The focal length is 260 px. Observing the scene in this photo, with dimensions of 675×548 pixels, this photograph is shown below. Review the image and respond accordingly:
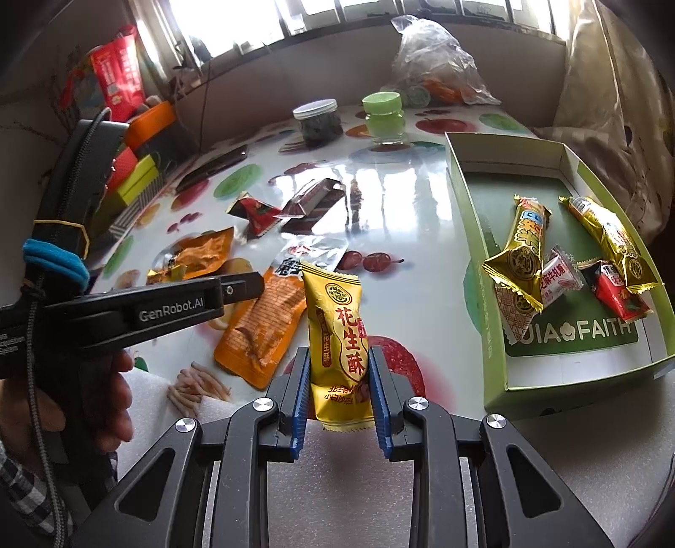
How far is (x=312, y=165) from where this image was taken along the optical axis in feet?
1.021

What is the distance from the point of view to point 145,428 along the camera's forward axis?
138 millimetres

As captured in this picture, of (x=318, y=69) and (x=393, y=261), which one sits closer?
(x=393, y=261)

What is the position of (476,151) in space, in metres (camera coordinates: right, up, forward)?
(0.145, 0.141, 0.215)

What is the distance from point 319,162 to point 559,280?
0.298 meters

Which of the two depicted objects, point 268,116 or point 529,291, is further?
point 268,116

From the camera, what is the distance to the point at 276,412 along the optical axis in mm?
75

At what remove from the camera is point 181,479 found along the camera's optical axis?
1.64 inches

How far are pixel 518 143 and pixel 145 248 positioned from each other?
510 mm

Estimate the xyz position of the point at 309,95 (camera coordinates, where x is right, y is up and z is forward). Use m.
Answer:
(-0.068, 0.476, 0.513)

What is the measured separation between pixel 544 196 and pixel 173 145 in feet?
2.853

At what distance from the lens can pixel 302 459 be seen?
10.9 cm

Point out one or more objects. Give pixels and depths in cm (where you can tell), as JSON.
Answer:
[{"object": "yellow peanut-crisp packet", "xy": [337, 337], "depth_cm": 10.5}, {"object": "green box", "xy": [472, 235]}]

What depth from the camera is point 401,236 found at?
192 mm

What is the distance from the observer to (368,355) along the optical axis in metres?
0.110

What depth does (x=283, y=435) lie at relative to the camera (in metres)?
0.068

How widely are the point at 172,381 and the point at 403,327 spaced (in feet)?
0.573

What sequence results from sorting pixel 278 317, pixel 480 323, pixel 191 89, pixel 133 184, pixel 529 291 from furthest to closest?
pixel 191 89 → pixel 133 184 → pixel 278 317 → pixel 480 323 → pixel 529 291
